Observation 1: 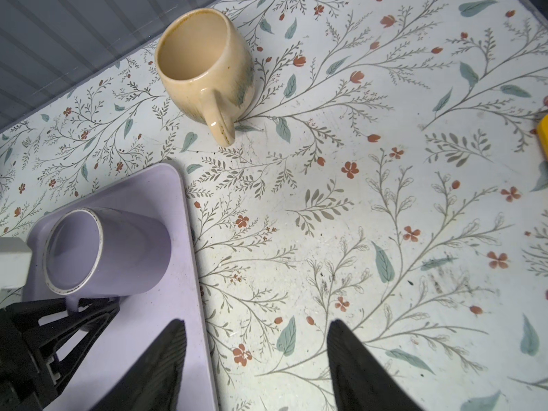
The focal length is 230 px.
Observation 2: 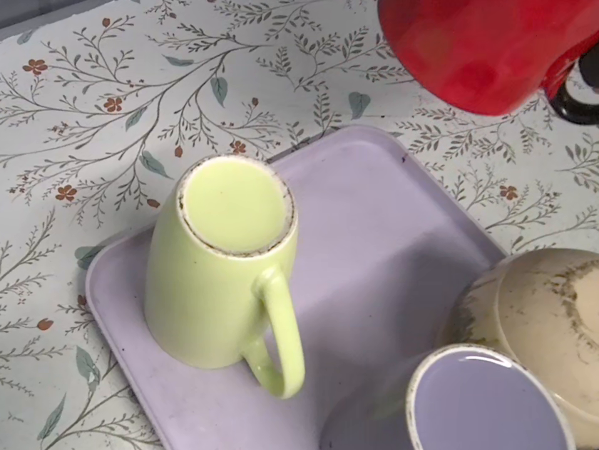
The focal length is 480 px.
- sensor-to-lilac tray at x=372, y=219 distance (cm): 38.6
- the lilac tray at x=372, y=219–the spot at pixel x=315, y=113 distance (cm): 10.4
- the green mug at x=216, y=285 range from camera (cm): 22.3
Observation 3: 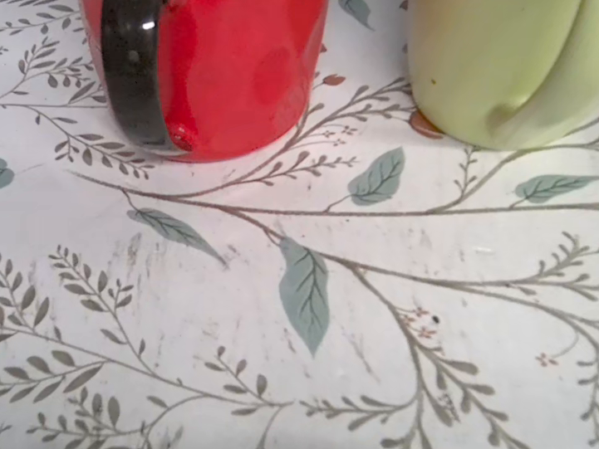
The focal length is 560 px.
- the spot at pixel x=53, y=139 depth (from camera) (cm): 21.2
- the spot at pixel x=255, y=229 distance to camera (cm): 19.0
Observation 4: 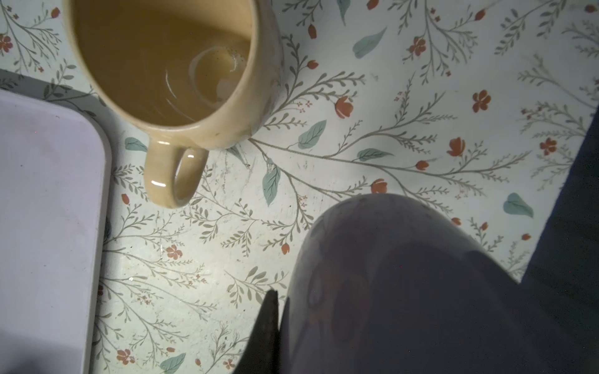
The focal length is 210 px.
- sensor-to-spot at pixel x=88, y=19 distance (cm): 9.6
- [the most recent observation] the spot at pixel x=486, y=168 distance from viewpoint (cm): 18.8
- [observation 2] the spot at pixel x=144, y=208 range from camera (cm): 33.9
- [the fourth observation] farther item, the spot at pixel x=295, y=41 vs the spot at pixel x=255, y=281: spot at pixel x=255, y=281
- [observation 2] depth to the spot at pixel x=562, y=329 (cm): 26.5
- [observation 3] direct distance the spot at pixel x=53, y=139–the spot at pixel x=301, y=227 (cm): 10.6
